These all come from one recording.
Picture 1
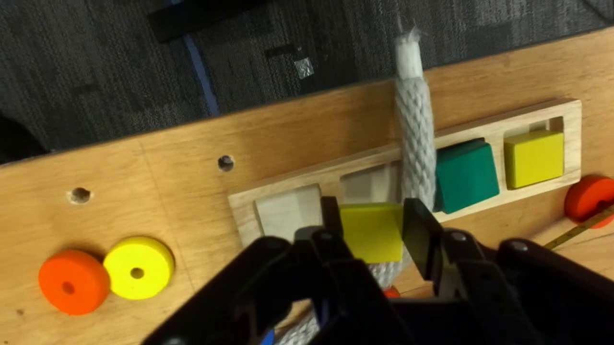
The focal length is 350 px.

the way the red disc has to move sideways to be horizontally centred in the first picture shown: right.
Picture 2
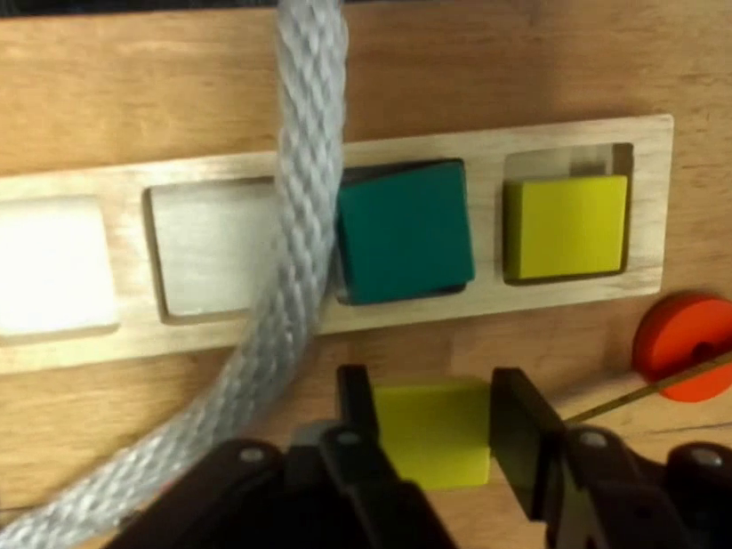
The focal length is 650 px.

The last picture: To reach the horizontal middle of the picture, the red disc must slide left.
